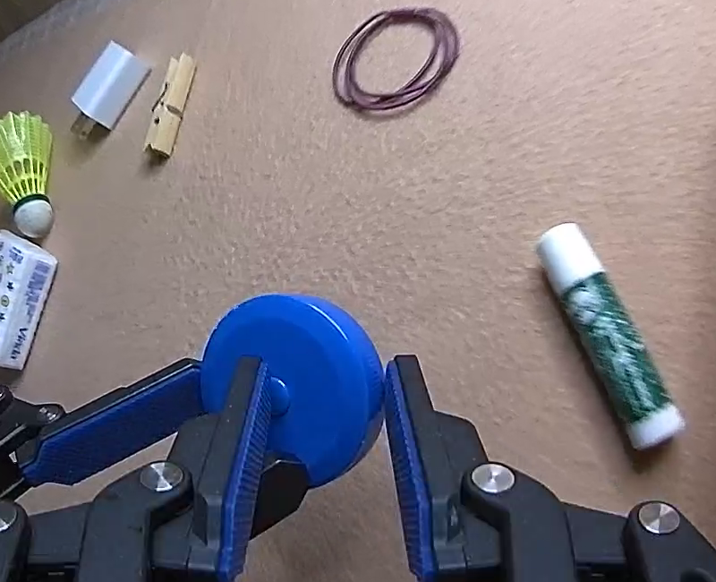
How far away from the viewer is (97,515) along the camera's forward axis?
69 mm

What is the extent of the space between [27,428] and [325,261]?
0.409 ft

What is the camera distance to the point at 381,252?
0.202m

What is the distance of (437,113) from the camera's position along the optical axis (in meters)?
0.204

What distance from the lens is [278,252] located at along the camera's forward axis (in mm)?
224

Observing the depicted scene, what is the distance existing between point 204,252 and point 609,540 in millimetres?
210

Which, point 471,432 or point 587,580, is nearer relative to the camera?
point 587,580

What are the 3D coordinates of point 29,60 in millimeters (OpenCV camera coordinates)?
(-311, -212, 423)

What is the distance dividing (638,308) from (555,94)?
8.2 cm

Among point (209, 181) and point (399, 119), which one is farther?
point (209, 181)

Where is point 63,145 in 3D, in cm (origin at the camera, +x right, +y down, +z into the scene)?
(-20.6, -9.8, 33.7)

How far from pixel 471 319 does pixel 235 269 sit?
10.6 cm

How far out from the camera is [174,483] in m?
0.078

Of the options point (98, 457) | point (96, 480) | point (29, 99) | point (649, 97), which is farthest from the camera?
point (29, 99)

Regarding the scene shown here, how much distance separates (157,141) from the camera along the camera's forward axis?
10.44 inches

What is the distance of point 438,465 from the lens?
0.086m

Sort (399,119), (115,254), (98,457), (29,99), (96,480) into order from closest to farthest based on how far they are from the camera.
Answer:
(98,457), (399,119), (96,480), (115,254), (29,99)

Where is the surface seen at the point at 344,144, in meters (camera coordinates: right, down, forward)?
(-0.005, -0.060, 0.221)

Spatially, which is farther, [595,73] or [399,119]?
[399,119]

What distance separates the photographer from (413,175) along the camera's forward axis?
20.3 cm

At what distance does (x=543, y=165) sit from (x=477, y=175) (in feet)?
0.080

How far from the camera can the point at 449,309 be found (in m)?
0.185

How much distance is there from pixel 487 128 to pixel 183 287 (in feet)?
0.492
